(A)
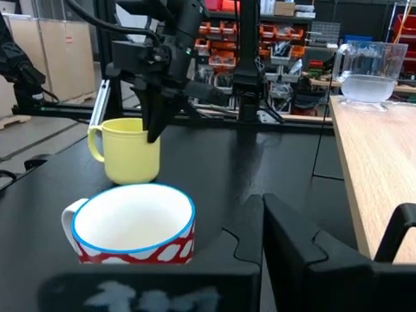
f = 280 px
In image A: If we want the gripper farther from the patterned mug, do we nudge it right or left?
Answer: Right.
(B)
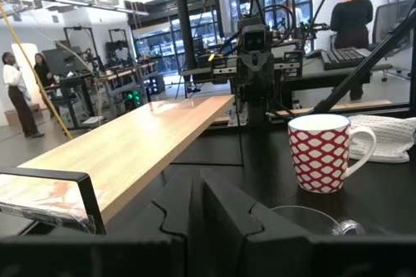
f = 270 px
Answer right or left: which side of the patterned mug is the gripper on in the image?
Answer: Left.
